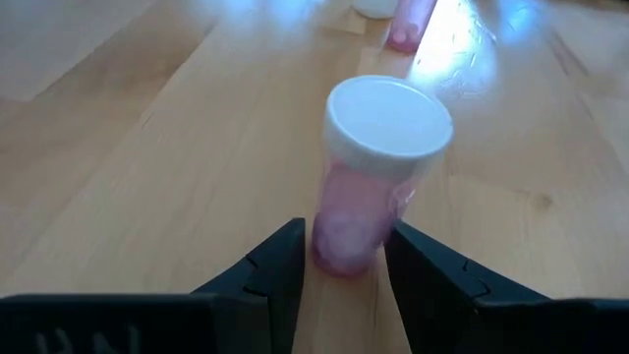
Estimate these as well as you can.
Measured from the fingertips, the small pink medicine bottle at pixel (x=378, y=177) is 1.8 in away.
